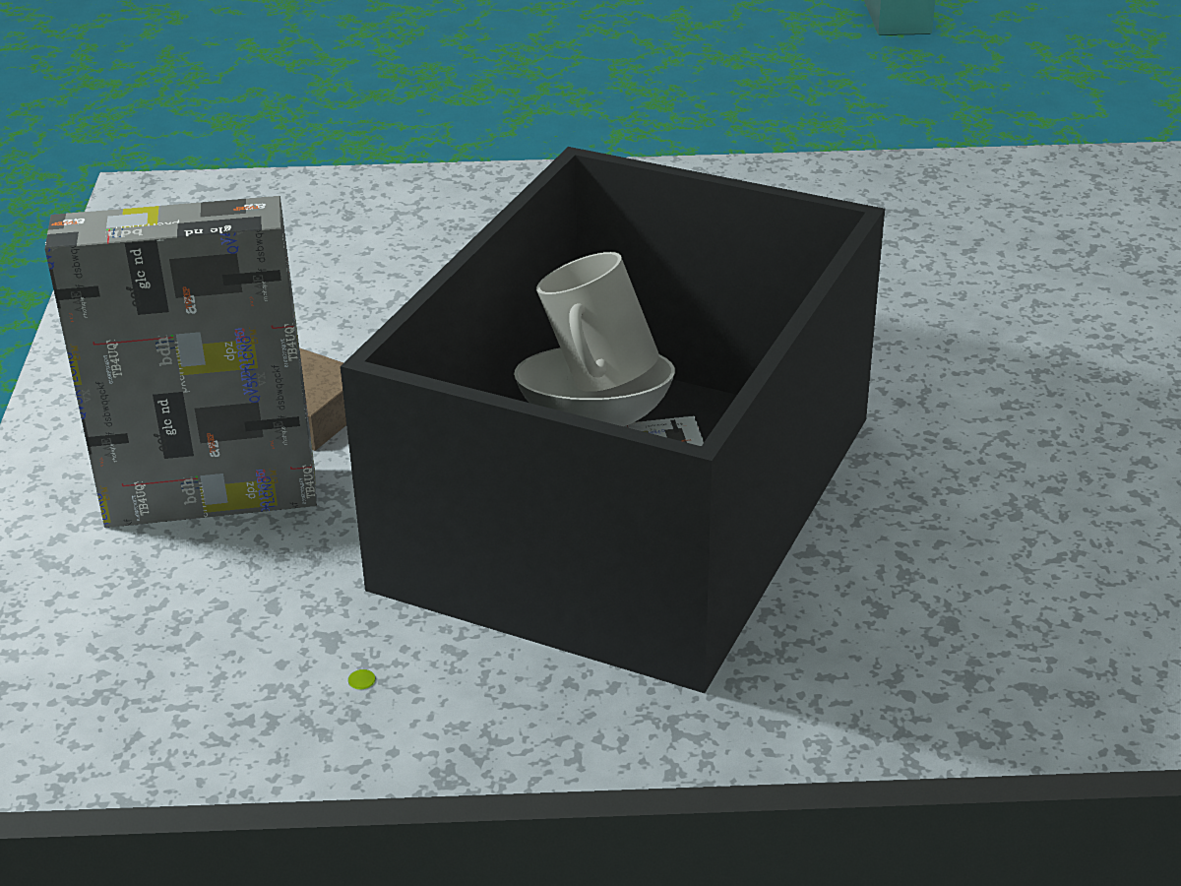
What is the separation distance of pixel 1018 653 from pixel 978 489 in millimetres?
212

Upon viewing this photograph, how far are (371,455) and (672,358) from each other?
41.4cm

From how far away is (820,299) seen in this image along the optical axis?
144.3cm

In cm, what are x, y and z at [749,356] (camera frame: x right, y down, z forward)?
(14.7, -8.0, 169.3)

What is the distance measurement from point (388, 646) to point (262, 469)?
0.716ft

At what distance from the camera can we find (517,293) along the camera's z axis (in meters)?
1.610

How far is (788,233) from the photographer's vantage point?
1.603 meters

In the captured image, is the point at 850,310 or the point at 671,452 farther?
the point at 850,310

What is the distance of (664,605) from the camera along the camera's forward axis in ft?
4.480

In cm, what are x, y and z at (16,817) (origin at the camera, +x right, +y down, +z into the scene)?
(-32.4, 21.1, 103.1)

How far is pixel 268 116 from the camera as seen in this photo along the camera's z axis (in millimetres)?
3710

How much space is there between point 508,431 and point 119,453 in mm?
388

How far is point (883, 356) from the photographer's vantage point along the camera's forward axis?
177.9 cm

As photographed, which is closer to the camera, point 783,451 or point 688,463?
point 688,463

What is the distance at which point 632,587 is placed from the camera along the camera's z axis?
4.492ft

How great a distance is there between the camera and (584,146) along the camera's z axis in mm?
3581

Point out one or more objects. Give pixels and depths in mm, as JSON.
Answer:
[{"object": "box", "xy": [184, 358], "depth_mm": 1491}]

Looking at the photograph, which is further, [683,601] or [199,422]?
[199,422]
